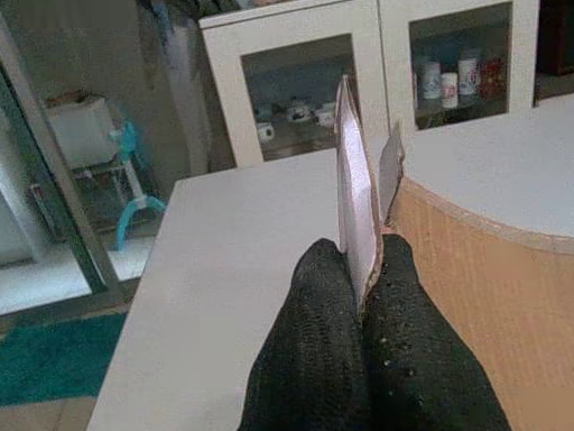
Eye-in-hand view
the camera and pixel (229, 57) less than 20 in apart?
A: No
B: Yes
A
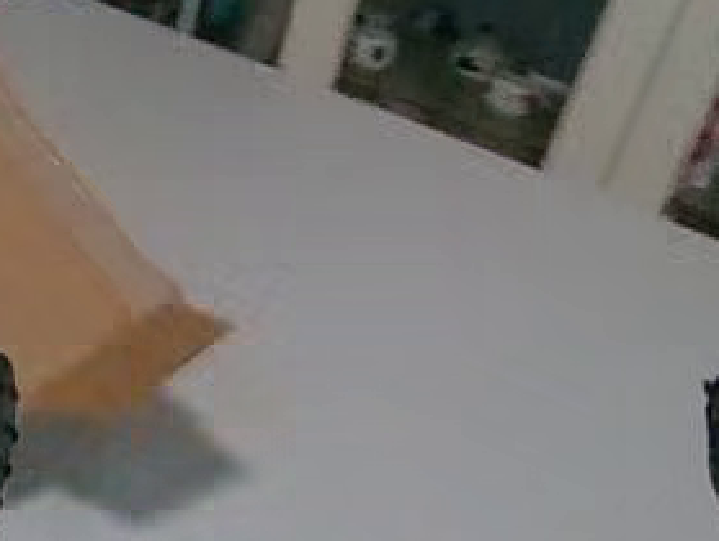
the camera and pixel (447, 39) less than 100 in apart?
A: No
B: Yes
B
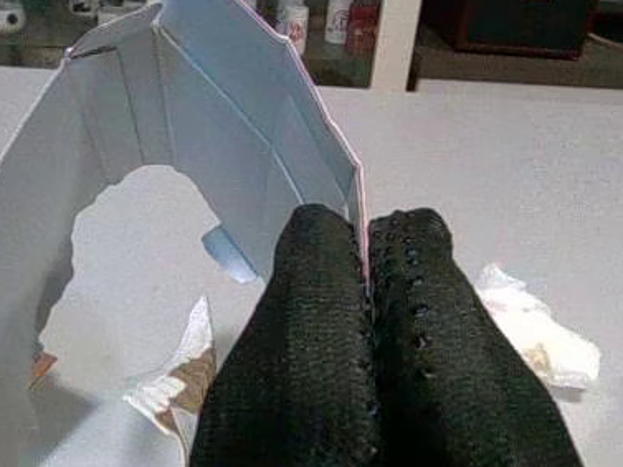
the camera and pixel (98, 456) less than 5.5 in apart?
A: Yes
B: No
B
